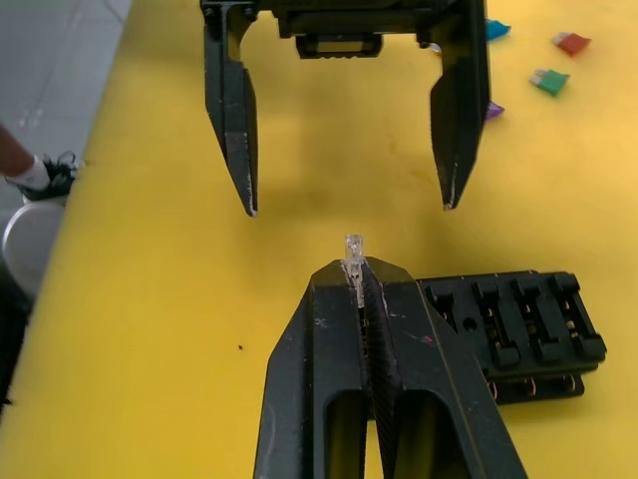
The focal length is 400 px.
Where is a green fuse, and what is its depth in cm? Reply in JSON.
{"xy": [548, 80], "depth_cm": 23.5}
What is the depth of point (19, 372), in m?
0.143
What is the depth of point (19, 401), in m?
0.139
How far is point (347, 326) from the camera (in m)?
0.068
